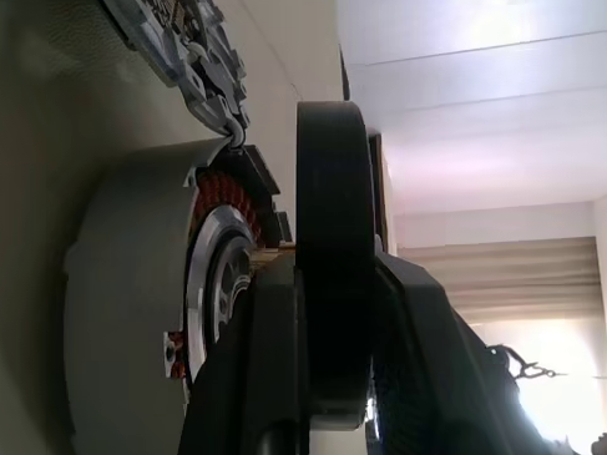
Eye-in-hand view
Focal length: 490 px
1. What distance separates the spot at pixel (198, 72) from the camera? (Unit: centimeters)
The depth is 12.9 centimeters.
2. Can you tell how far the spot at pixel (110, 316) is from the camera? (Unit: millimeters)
Estimated at 102 millimeters.
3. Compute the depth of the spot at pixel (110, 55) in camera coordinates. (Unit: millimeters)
About 133 millimeters.
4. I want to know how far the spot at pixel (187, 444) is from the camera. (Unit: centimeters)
5.9 centimeters.
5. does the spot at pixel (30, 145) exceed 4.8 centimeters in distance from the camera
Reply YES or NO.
YES
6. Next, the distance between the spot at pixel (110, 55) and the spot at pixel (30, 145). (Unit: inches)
My estimate is 1.8 inches.
